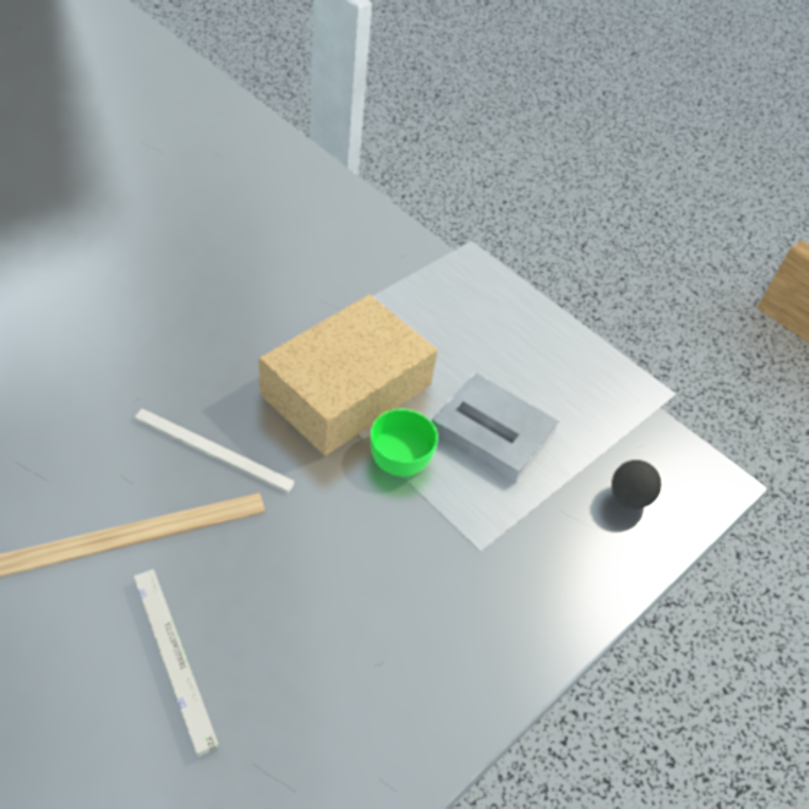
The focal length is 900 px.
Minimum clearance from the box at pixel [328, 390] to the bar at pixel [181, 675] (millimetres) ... 174 mm
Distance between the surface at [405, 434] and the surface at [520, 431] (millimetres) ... 103 mm
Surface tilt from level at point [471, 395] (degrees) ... 1°
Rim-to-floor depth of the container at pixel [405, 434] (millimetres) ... 23 mm
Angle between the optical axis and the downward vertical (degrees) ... 40°
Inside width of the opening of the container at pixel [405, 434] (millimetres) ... 55 mm
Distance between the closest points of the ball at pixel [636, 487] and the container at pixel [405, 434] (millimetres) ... 153 mm
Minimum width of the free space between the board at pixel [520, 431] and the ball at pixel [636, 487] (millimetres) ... 65 mm
